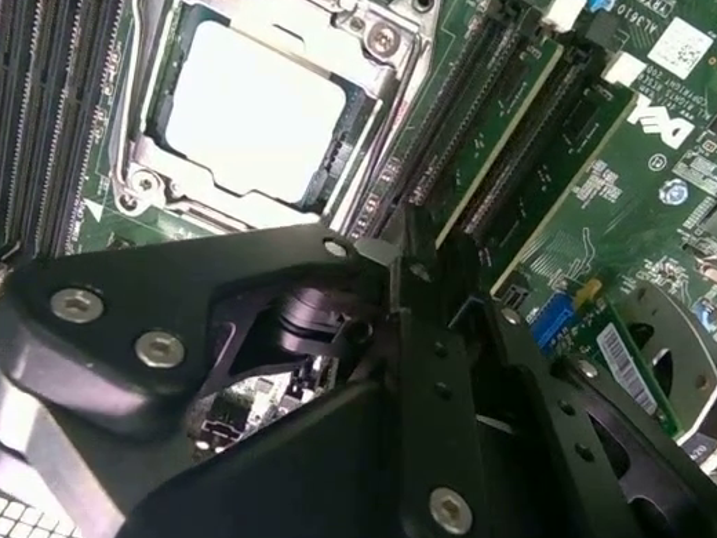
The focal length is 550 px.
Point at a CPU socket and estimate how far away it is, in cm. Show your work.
Location: (272, 86)
Edge pixels: (128, 71), (406, 113)
Size in pixels = √((406 - 128)² + (113 - 71)²) = 281 px
Physical size ≈ 7.8 cm
Depth = focal length · physical size / size in pixels = 550 · 7.8 / 281 = 15.3 cm
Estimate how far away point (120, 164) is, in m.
0.166
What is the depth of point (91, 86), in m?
0.155
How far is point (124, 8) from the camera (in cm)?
14.3
